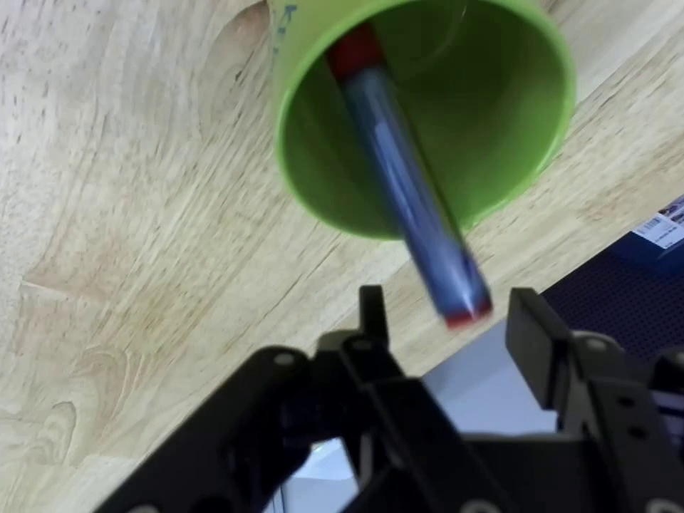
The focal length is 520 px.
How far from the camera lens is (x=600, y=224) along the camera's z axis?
13.45 inches

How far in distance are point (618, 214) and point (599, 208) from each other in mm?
18

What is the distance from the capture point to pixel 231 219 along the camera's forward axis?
297 mm

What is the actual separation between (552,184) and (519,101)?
154mm

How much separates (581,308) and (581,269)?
0.073 metres

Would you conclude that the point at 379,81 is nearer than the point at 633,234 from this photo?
Yes

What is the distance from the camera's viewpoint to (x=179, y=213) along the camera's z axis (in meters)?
0.289

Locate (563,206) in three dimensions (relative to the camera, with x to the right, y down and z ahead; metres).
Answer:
(0.139, -0.031, 0.323)

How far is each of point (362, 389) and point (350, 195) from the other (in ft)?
0.299

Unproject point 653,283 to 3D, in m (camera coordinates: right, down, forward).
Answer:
(0.515, 0.044, 0.853)

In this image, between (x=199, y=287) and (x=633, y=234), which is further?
(x=633, y=234)

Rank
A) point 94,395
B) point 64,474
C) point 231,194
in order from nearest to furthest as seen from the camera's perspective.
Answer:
point 231,194 → point 94,395 → point 64,474

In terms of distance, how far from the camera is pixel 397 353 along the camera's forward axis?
1.452ft

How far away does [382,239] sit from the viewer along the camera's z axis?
0.178 m

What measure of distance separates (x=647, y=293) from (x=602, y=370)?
34.44 inches

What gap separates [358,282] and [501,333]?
84.4cm

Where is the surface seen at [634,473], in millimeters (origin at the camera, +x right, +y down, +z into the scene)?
(43, 32, 75)

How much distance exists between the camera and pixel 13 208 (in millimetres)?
273

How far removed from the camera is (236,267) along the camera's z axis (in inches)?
13.01

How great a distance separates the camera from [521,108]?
168 millimetres

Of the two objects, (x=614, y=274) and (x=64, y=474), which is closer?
(x=64, y=474)

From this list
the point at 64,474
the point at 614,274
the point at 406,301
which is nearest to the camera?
the point at 406,301

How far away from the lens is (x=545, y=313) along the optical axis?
0.469 ft
